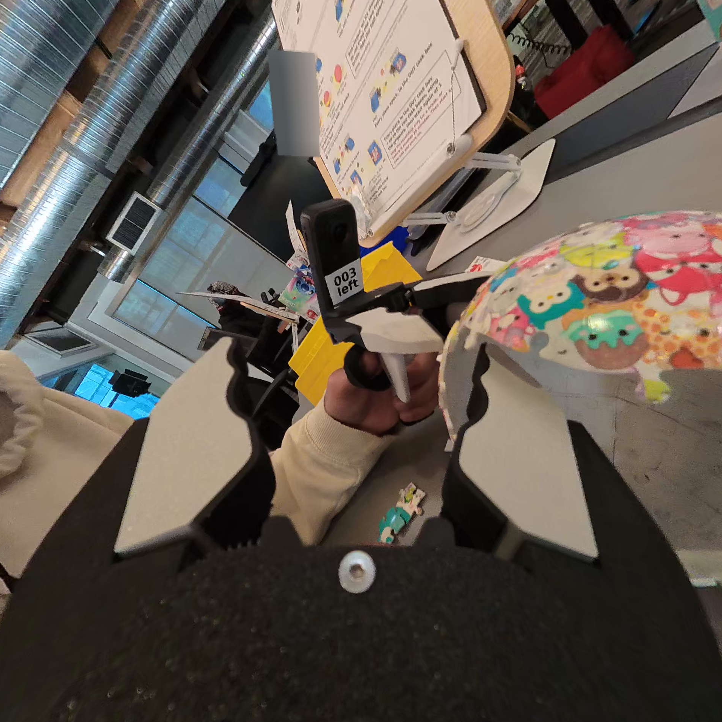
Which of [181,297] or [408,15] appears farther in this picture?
[181,297]

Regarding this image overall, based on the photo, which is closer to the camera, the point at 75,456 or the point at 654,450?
the point at 654,450

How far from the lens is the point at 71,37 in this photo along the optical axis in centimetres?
194.8

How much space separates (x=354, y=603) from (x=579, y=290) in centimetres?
9.0

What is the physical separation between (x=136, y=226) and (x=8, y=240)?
4.756ft

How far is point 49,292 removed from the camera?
3.798 metres

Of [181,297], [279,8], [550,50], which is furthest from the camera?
[181,297]

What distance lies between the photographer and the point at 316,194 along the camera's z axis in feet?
11.710

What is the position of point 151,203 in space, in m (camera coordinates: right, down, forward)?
(-2.590, -1.961, 3.784)

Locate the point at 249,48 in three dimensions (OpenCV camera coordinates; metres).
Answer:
(-1.352, -3.800, 3.705)

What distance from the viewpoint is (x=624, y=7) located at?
232.1 centimetres

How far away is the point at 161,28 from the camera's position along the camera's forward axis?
246.1cm

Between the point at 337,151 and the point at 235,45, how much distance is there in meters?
5.227

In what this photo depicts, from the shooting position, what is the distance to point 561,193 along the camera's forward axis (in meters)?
0.363

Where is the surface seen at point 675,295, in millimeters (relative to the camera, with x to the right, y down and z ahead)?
(72, -15, 70)

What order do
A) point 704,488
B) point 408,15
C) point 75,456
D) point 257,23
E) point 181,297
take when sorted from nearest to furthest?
point 704,488
point 75,456
point 408,15
point 257,23
point 181,297

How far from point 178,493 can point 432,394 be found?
21.7 cm

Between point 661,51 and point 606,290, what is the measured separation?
0.528 meters

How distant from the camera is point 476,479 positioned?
0.068 m

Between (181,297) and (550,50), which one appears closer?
(550,50)

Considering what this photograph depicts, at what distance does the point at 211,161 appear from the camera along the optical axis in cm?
455.0

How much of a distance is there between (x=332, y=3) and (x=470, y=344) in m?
0.574

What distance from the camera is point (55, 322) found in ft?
13.662
